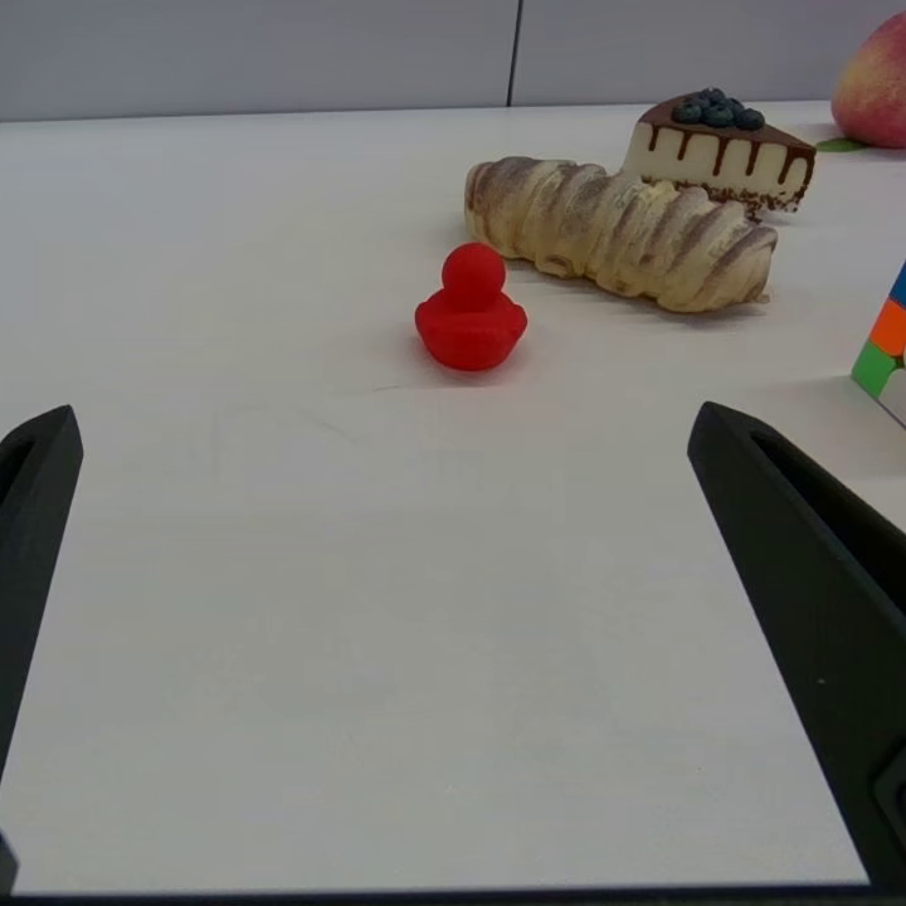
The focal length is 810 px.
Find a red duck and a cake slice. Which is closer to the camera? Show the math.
Red duck: at (471, 318), depth ≈ 33.0 cm
Cake slice: at (706, 142), depth ≈ 42.9 cm
Depths: 33.0 < 42.9
Closer: red duck
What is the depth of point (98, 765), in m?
0.210
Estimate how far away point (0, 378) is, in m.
0.343
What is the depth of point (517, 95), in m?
0.585
